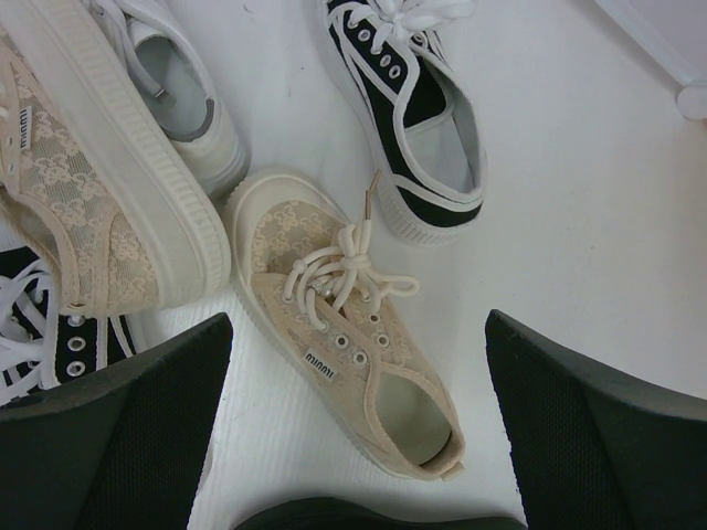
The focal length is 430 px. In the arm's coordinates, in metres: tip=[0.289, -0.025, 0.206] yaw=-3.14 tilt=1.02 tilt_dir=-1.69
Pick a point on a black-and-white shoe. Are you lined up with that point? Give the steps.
Black-and-white shoe: at (381, 49)
Going straight down, the gripper lands at: (317, 322)
Offset right in the picture ≈ 0.039 m
Offset up in the picture ≈ 0.183 m
Picture right, in the arm's axes = (cos(yaw), sin(yaw)) = (cos(-3.14), sin(-3.14)) = (-1.000, -0.002)
Picture up, in the arm's axes = (-sin(yaw), cos(yaw)) = (0.002, -1.000)
Move = offset right × picture right + offset up × picture up = 0.039 × (-1.000, -0.002) + 0.183 × (0.002, -1.000) = (-0.039, -0.183) m
Target = tip + move = (0.289, -0.025) + (-0.039, -0.183) = (0.250, -0.208) m
Length of the move = √((-0.039)² + (-0.183)²) = 0.187 m
Lined up (within 0.02 m)? 0.187 ≥ 0.02, so no
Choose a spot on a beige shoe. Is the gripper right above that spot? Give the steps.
Beige shoe: at (313, 292)
Going straight down, the gripper lands at: (317, 322)
Offset right in the picture ≈ -0.003 m
Offset up in the picture ≈ 0.020 m
Picture right, in the arm's axes = (cos(yaw), sin(yaw)) = (cos(-3.14), sin(-3.14)) = (-1.000, -0.002)
Picture up, in the arm's axes = (-sin(yaw), cos(yaw)) = (0.002, -1.000)
Move = offset right × picture right + offset up × picture up = -0.003 × (-1.000, -0.002) + 0.020 × (0.002, -1.000) = (0.003, -0.020) m
Target = tip + move = (0.289, -0.025) + (0.003, -0.020) = (0.292, -0.045) m
Length of the move = √(0.003² + (-0.020)²) = 0.02022 m
Lined up (within 0.02 m)? 0.02022 ≥ 0.02, so no
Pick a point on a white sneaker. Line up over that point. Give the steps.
White sneaker: at (168, 72)
Going straight down, the gripper lands at: (317, 322)
Offset right in the picture ≈ -0.106 m
Offset up in the picture ≈ 0.175 m
Picture right, in the arm's axes = (cos(yaw), sin(yaw)) = (cos(-3.14), sin(-3.14)) = (-1.000, -0.002)
Picture up, in the arm's axes = (-sin(yaw), cos(yaw)) = (0.002, -1.000)
Move = offset right × picture right + offset up × picture up = -0.106 × (-1.000, -0.002) + 0.175 × (0.002, -1.000) = (0.106, -0.175) m
Target = tip + move = (0.289, -0.025) + (0.106, -0.175) = (0.395, -0.200) m
Length of the move = √(0.106² + (-0.175)²) = 0.205 m
Lined up before the move (within 0.02 m)? 0.205 ≥ 0.02, so no
